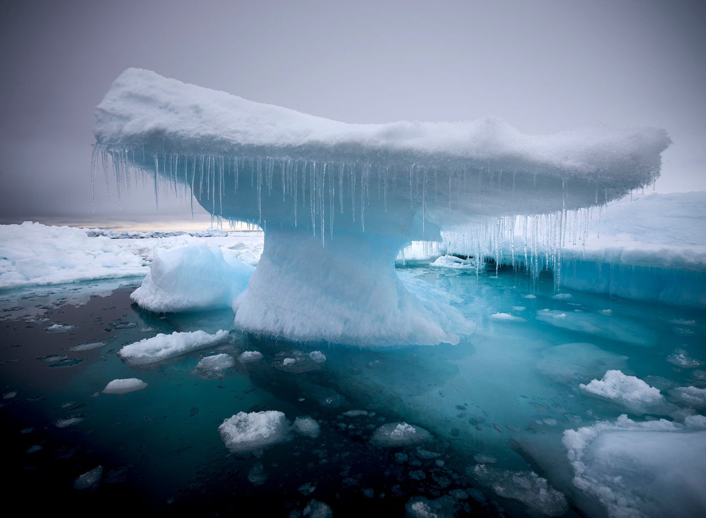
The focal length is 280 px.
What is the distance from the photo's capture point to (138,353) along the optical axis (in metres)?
3.62

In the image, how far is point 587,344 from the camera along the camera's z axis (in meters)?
4.48

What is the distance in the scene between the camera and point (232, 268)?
6.89 metres

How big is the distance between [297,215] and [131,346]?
284cm

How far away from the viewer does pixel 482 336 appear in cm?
477

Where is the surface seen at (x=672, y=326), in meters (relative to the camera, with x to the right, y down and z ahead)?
(6.17, 1.30, 5.41)

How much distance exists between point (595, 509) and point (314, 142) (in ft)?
11.8

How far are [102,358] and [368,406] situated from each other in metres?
3.47

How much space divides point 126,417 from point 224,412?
82 cm

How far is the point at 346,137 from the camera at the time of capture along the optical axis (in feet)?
9.93

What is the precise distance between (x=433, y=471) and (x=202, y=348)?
336 cm

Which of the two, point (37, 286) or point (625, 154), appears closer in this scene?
point (625, 154)

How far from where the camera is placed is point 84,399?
2.69 meters

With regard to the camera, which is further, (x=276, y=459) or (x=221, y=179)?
(x=221, y=179)

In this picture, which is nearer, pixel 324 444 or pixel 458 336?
pixel 324 444

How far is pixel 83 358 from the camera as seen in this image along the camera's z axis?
3564 millimetres

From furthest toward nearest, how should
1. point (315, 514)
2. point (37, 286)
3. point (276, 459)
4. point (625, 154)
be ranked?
1. point (37, 286)
2. point (625, 154)
3. point (276, 459)
4. point (315, 514)

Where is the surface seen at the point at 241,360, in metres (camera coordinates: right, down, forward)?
(-1.42, 1.29, 3.56)

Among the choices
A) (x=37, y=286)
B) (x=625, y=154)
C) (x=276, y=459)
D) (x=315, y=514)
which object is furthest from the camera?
(x=37, y=286)

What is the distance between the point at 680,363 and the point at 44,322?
1002cm

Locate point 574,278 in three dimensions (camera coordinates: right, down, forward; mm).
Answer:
(7523, 665, 9508)

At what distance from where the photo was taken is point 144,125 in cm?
332

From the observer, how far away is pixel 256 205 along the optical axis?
14.8 feet
